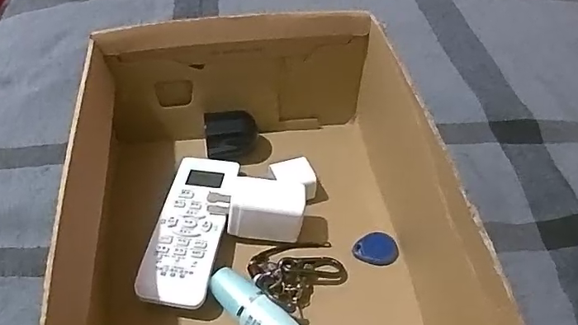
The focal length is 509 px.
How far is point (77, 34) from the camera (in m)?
0.552
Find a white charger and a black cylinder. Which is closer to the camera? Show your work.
White charger: at (268, 209), depth ≈ 33.7 cm
Black cylinder: at (232, 132), depth ≈ 39.6 cm
Comparison: 33.7 < 39.6
Answer: white charger
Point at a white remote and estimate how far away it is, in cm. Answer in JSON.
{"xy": [186, 244], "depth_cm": 34.4}
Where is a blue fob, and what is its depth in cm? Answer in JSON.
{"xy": [375, 247], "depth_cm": 35.8}
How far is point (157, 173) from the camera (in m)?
0.416
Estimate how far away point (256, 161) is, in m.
0.420
